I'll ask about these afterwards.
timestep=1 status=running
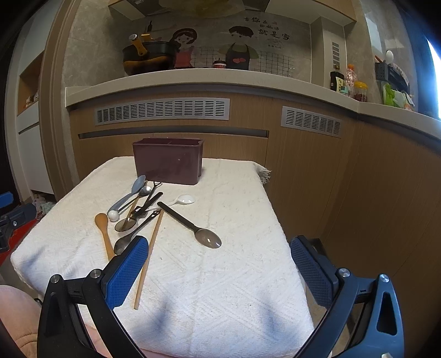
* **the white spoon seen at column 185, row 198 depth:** 360mm
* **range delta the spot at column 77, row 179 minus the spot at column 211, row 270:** 471mm
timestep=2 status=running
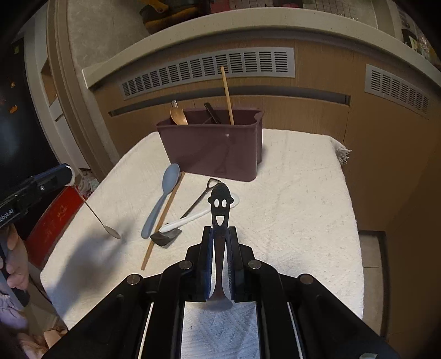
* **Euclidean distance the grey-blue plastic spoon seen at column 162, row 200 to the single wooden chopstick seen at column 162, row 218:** 40mm
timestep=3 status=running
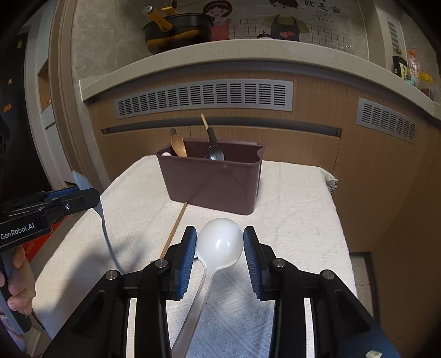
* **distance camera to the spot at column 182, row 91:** 421mm
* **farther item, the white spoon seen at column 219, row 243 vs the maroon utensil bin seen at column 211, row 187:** the maroon utensil bin
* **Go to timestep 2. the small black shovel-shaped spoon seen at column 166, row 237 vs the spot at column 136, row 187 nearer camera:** the small black shovel-shaped spoon seen at column 166, row 237
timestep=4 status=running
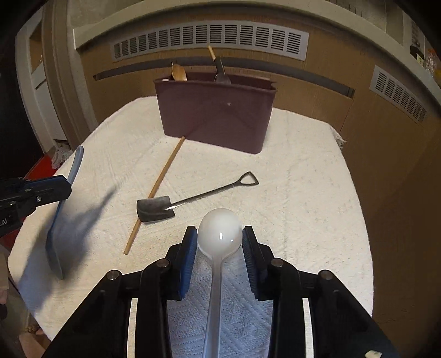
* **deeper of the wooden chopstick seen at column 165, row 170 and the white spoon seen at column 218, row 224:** the wooden chopstick
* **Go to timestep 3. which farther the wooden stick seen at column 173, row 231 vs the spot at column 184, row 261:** the wooden stick seen at column 173, row 231
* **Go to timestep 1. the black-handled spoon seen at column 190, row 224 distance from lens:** 291mm
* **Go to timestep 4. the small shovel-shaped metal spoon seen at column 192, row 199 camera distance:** 198mm
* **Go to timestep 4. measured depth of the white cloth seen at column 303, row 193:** 207mm
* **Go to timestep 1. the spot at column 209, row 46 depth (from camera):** 858mm
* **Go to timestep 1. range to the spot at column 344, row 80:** 642mm
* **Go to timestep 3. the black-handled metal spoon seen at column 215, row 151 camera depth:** 296mm
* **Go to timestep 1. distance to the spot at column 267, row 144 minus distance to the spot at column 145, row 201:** 257mm
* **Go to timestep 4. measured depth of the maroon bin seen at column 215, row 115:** 229mm
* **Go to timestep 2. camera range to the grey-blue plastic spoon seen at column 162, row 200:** 285mm
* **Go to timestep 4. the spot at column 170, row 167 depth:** 232mm
